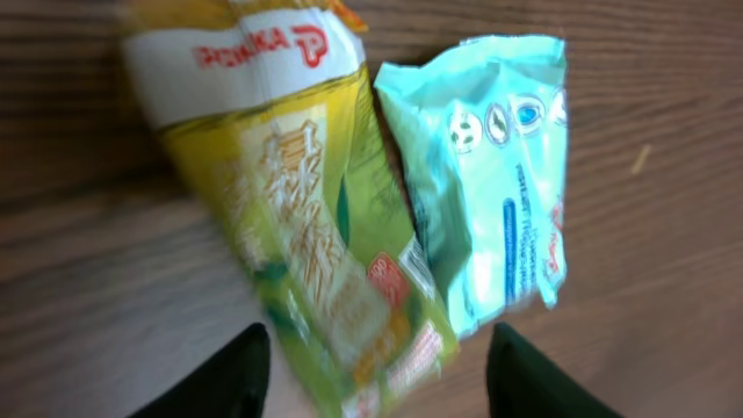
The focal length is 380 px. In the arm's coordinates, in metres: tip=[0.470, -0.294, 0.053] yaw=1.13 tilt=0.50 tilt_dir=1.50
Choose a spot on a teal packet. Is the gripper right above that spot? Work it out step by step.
Teal packet: pixel (476, 105)
Going straight down, the gripper lands at: (346, 313)
Offset right in the picture ≈ 0.051 m
Offset up in the picture ≈ 0.058 m
Picture right, in the arm's axes = (cos(yaw), sin(yaw)) = (cos(1.13), sin(1.13)) = (0.427, 0.904)
Picture up, in the arm's axes = (-sin(yaw), cos(yaw)) = (-0.904, 0.427)
Move = offset right × picture right + offset up × picture up = 0.051 × (0.427, 0.904) + 0.058 × (-0.904, 0.427) = (-0.031, 0.071) m
Goal = tip + move = (0.470, -0.294) + (-0.031, 0.071) = (0.439, -0.223) m
Distance to move = √((-0.031)² + 0.071²) = 0.077 m
Lined up (within 0.02 m)? 0.077 ≥ 0.02, so no
